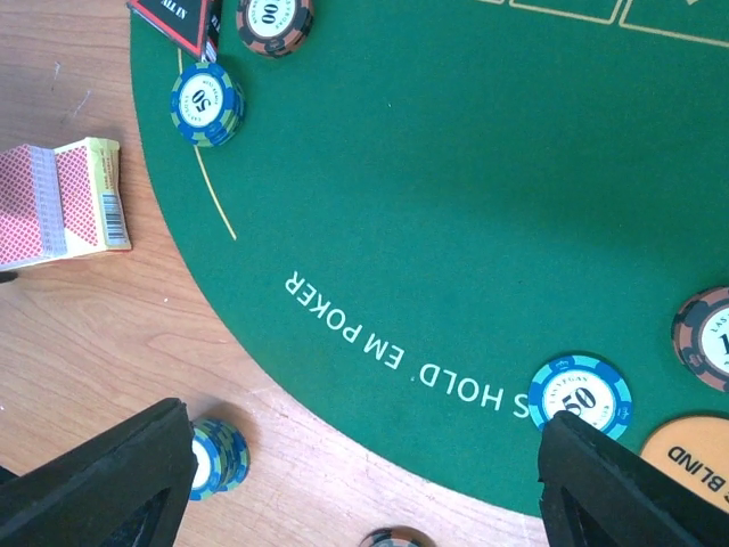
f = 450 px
[request] camera distance: the spot at pixel x=106, y=190 less than the green mat at x=456, y=170? Answer in JSON.
[reply] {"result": false}
[request] What is the range offset of the spot at pixel x=365, y=264 behind the spot at pixel x=625, y=399 (inches)? Answer in JSON.
[reply] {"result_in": 1.5}
[request] i need the depth for the spot at pixel x=152, y=386
Give it in inches. Answer in JSON.
[reply] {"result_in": 10.4}
[request] Depth of the spot at pixel x=623, y=23 from the viewer (inches)? Answer in JSON.
[reply] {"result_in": 7.0}
[request] What is the direct line distance between the green mat at x=456, y=170 and the spot at pixel x=152, y=386 (inches)? Answer in JSON.
[reply] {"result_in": 8.4}
[request] What distance is there between the spot at pixel x=625, y=399 and the spot at pixel x=623, y=23 (inches)? Answer in JSON.
[reply] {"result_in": 6.0}
